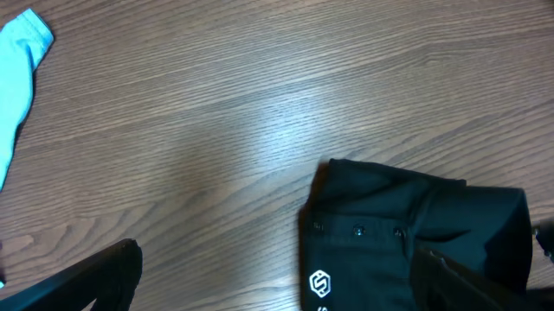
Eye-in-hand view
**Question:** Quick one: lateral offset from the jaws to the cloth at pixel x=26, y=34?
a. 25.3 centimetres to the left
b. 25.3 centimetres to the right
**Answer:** a

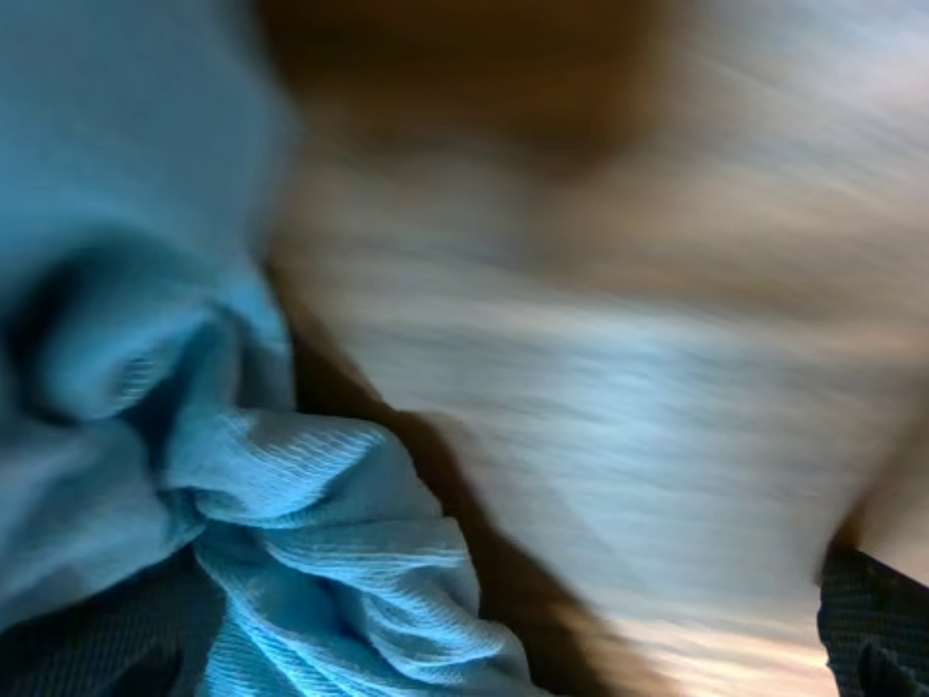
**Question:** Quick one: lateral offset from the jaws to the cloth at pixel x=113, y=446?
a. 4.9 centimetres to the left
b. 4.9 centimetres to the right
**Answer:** a

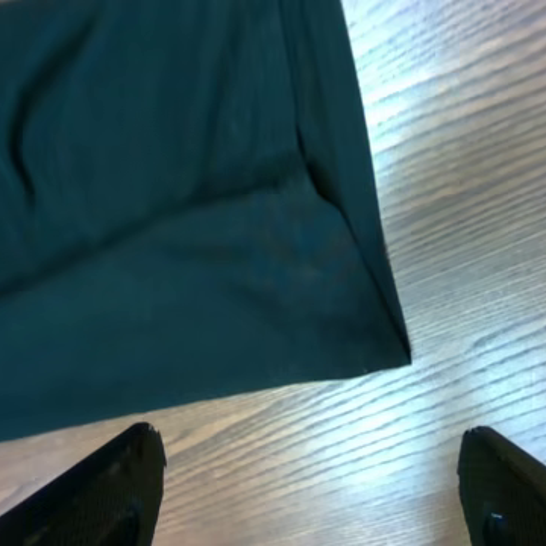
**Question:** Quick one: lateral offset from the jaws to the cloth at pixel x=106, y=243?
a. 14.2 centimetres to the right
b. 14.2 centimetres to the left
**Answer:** b

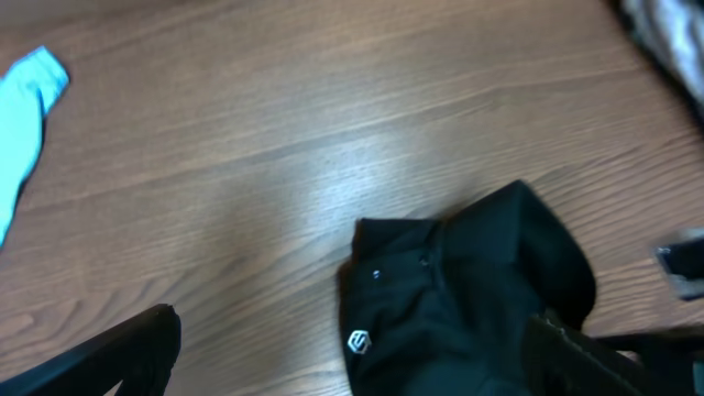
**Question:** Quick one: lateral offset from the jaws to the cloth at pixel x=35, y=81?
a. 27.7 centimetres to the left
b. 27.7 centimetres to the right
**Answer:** a

